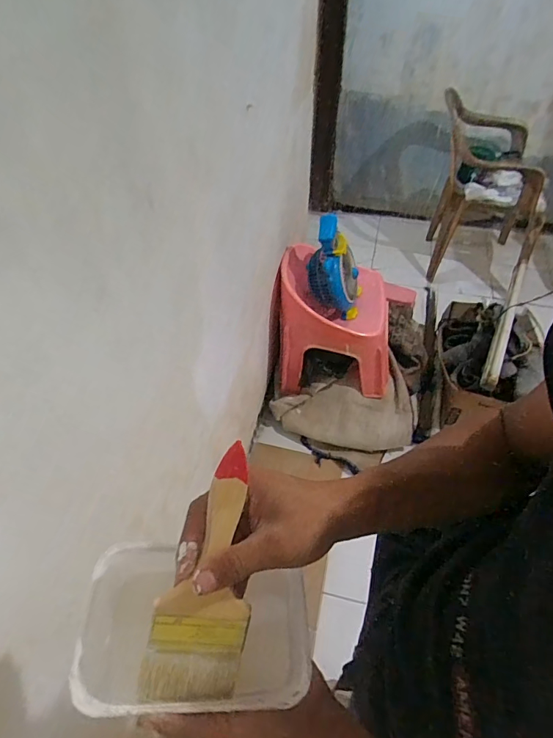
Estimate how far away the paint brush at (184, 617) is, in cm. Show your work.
Edges: (240, 441), (179, 702)
True size across the view ≈ 18.2 cm
Apparent size = √((240 - 179)² + (702 - 441)²) = 268 px
Focal length ≈ 440 px
Depth = focal length × true size / apparent size = 440 × 18.2 / 268 = 29.9 cm
